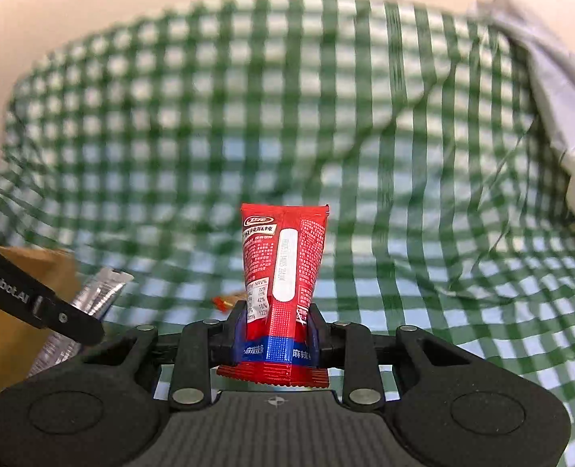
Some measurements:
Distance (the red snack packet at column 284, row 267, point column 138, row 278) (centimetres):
35
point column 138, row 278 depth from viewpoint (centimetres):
41
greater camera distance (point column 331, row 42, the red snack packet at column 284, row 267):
point column 331, row 42
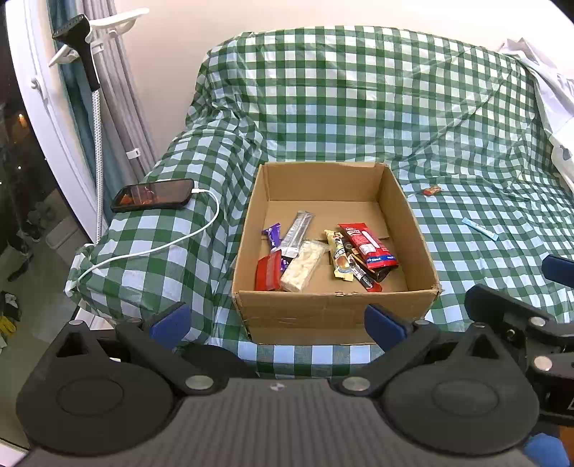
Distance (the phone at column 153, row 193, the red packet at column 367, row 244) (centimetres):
40
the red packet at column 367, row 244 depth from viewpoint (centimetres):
46
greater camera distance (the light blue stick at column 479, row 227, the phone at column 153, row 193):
light blue stick
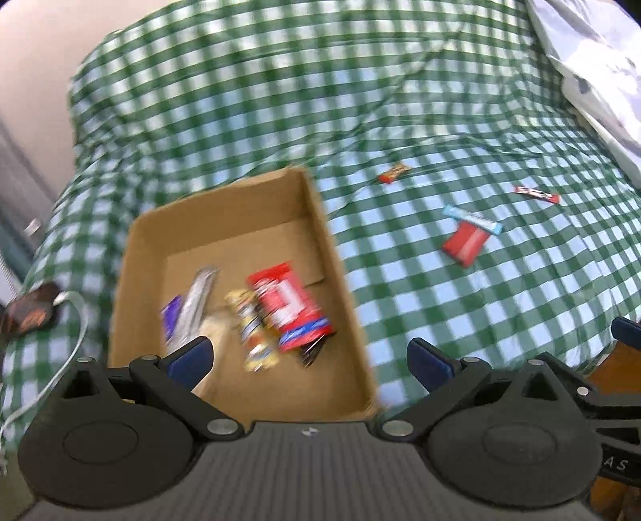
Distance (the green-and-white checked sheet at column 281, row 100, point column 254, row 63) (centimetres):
10
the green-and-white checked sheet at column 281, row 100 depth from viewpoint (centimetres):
56
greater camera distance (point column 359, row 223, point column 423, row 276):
point column 359, row 223
